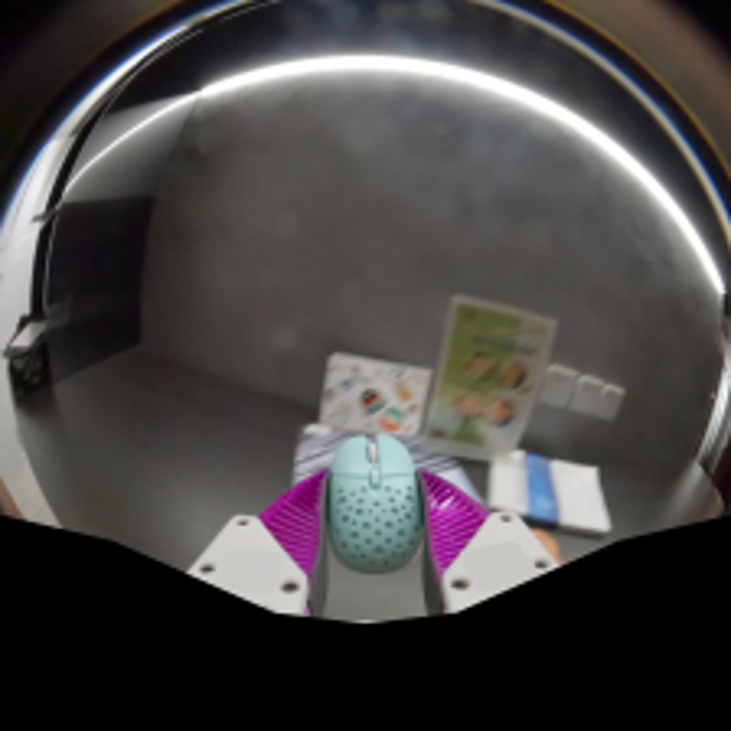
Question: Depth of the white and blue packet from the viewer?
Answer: The depth is 42.7 centimeters.

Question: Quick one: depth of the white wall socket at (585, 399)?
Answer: Close to 54.9 centimeters.

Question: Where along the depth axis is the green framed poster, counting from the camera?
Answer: Approximately 49.6 centimeters.

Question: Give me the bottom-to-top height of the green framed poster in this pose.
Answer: It stands 31.0 centimeters high.

